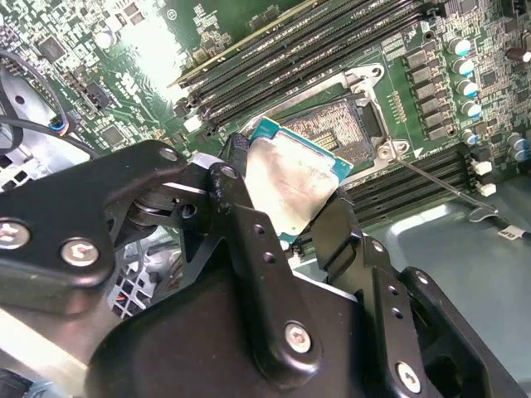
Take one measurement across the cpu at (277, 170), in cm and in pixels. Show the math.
Actual size ≈ 4.2 cm
Edges: (249, 147), (322, 206)
Apparent size = √((322 - 249)² + (206 - 147)²) = 94 px
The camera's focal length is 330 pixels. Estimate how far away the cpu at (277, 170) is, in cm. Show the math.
Distance = focal length · actual size / apparent size = 330 · 4.2 / 94 = 14.7 cm
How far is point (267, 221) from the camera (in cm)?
9.0
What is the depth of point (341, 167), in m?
0.141
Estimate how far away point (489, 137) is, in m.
0.217
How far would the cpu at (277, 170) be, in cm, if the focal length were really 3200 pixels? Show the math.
Distance = focal length · actual size / apparent size = 3200 · 4.2 / 94 = 143.0 cm
